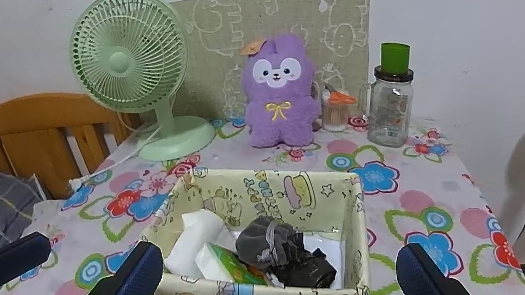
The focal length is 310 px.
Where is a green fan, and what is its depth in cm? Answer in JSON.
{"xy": [128, 48], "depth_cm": 40.6}
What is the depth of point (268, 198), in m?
0.338
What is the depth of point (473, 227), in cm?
35.0
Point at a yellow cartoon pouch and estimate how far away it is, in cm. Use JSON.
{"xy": [323, 205], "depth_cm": 33.1}
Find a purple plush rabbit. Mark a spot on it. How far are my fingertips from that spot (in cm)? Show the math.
Where the fingertips would meet: at (281, 244), depth ≈ 12.9 cm
Purple plush rabbit: at (282, 109), depth ≈ 54.1 cm
Forward = object depth - fingertip depth = 54.1 - 12.9 = 41.2 cm
Right of the fingertips ≈ 0.5 cm
Down from the fingertips ≈ -12.9 cm
Distance = sqrt(forward^2 + right^2 + down^2) = sqrt(41.2^2 + 0.5^2 + (-12.9)^2) = 43.2 cm
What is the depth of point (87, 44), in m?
0.405
